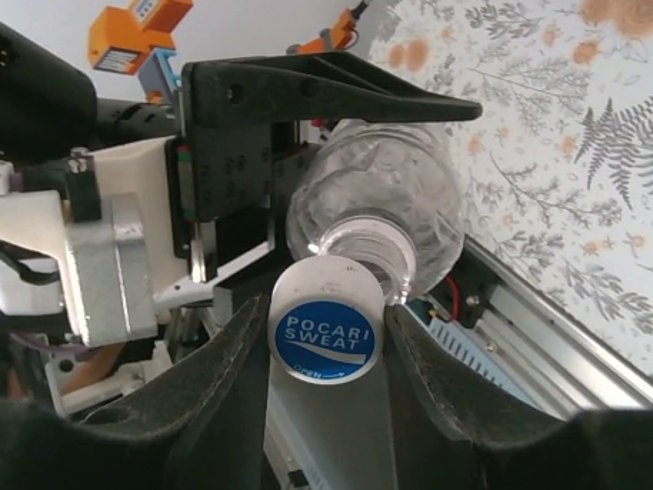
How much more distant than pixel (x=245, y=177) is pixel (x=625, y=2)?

8.8 inches

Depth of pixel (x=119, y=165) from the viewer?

7.8 inches

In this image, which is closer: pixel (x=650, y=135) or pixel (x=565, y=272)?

pixel (x=650, y=135)

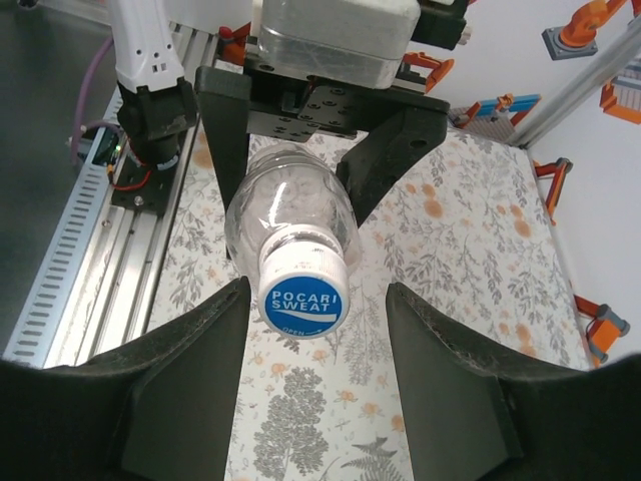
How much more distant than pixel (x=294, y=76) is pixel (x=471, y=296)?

19.1 inches

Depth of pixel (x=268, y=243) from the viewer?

5.4 inches

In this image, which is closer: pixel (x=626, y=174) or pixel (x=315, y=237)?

pixel (x=315, y=237)

